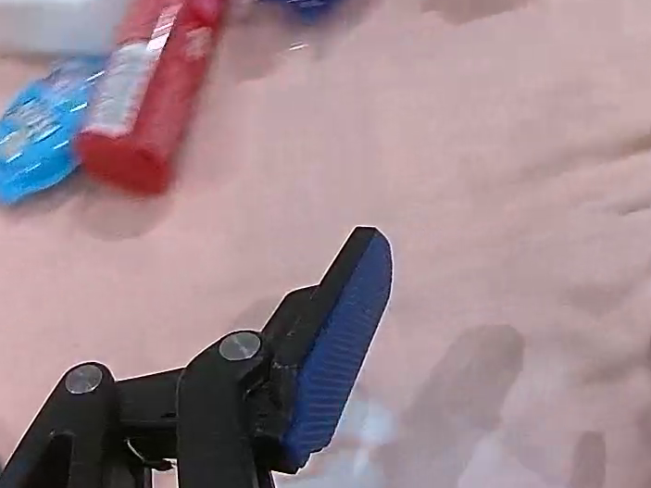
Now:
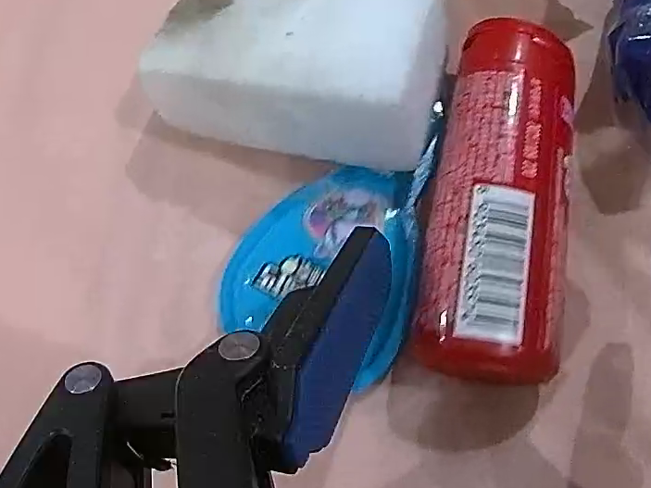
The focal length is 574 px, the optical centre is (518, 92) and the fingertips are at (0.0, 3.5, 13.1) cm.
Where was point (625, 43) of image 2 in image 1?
out of view
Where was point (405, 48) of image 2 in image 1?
out of view
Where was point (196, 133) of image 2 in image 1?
[0, 48]
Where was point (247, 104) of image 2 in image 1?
[14, 15]
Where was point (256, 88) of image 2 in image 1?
[19, 4]
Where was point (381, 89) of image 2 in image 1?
out of view
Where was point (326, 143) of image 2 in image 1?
[55, 36]
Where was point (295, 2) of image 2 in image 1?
out of view
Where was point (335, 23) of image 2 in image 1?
out of view
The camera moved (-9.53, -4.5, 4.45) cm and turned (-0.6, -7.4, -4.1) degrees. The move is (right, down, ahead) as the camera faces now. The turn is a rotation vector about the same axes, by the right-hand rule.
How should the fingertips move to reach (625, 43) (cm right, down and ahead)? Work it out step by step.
In image 1: out of view, so can't triangulate
Depth by eye: about 15.1 cm
Right of the camera = (x - centre x) * depth / focal length = (625 - 518) * 15.1 / 574 = 2.8 cm
Down from the camera = (y - centre y) * depth / focal length = (43 - 92) * 15.1 / 574 = -1.3 cm
Offset = (right, down, depth) - fingertips = (2.8, -1.3, 15.1) - (0.0, 3.5, 13.1) = (2.8, -4.8, 2.0) cm
Would the fingertips close on that exact spot? no
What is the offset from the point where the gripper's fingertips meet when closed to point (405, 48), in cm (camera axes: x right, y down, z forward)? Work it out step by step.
In image 1: out of view, so can't triangulate
Depth by eye: about 13.1 cm
Right of the camera = (x - centre x) * depth / focal length = (405 - 518) * 13.1 / 574 = -2.6 cm
Down from the camera = (y - centre y) * depth / focal length = (48 - 92) * 13.1 / 574 = -1.0 cm
Offset = (right, down, depth) - fingertips = (-2.6, -1.0, 13.1) - (0.0, 3.5, 13.1) = (-2.6, -4.5, 0.0) cm
Would the fingertips close on that exact spot? no
